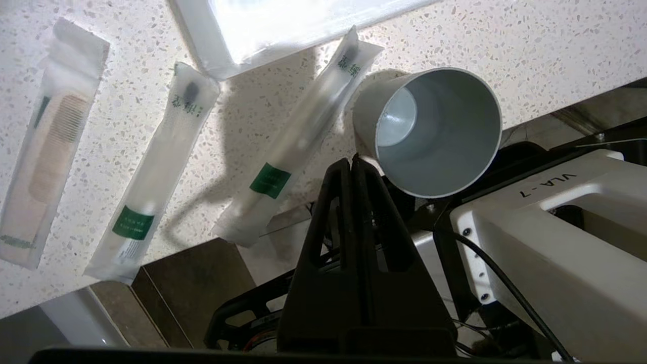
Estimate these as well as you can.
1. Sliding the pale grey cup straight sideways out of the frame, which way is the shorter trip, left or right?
right
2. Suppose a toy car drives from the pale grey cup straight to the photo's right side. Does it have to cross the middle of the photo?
no
